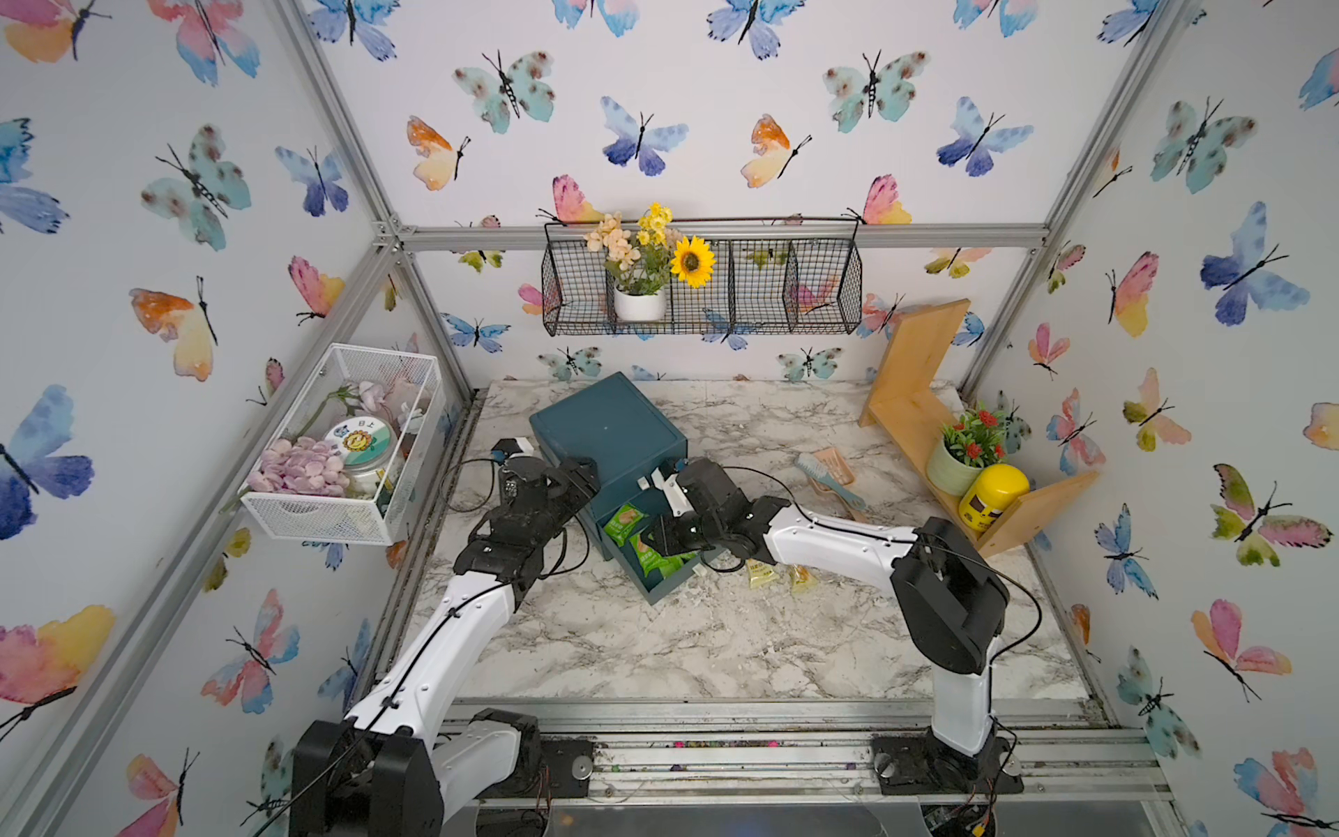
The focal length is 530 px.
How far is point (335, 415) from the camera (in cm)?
75.8
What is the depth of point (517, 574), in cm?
57.8
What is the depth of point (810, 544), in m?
0.602
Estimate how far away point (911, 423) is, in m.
1.075
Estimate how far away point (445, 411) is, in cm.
120.1
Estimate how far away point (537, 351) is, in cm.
119.9
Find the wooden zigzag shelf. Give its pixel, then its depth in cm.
(901, 402), 110.2 cm
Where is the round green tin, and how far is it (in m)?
(360, 441), 0.667 m
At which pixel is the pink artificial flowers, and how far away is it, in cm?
(307, 466), 60.6 cm
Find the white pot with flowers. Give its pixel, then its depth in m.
(649, 305), 0.942 m
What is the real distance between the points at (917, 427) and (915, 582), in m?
0.650
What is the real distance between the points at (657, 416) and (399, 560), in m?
0.586
